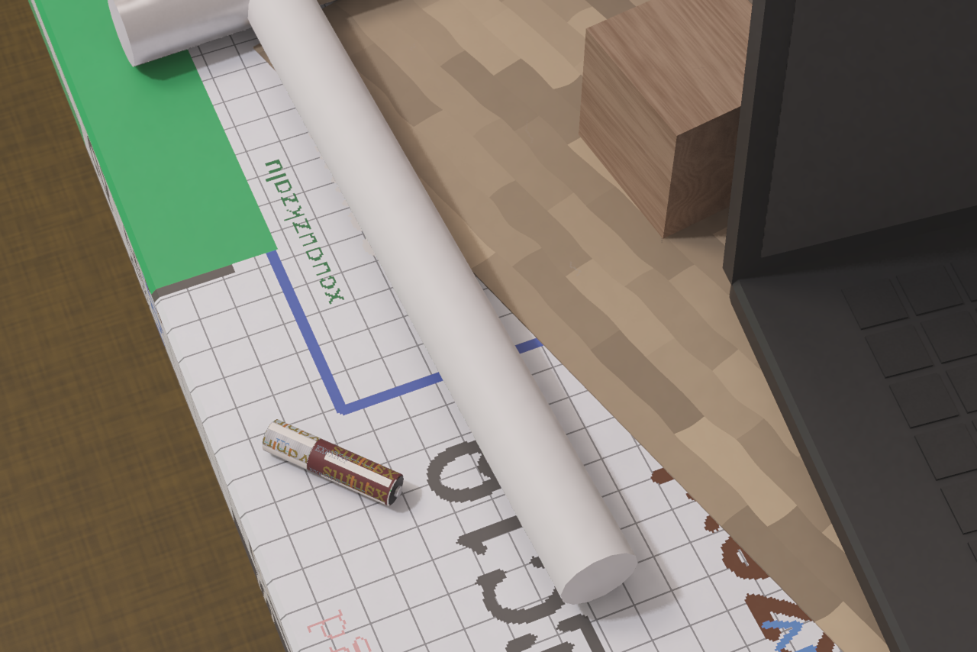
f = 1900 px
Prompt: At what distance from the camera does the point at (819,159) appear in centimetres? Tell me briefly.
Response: It's about 57.7cm away.

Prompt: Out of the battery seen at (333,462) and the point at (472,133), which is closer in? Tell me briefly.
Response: The battery seen at (333,462) is nearer the lens.

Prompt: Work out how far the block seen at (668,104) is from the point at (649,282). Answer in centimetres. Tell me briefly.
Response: The distance is about 6.1cm.

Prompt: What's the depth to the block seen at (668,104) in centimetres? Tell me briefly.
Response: Estimated at 59.8cm.

